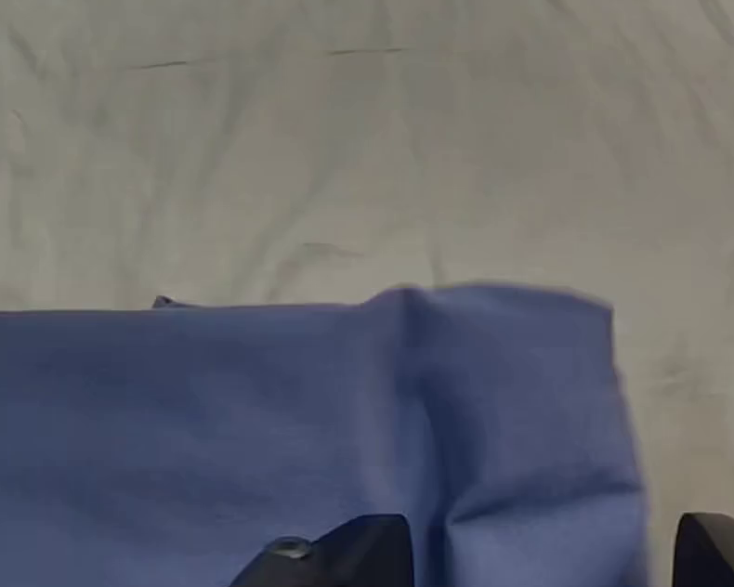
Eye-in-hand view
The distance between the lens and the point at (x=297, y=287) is 225 millimeters.
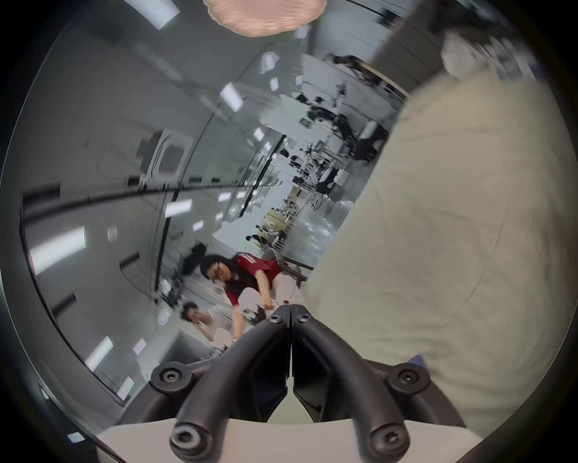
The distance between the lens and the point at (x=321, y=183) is 3875 millimeters.
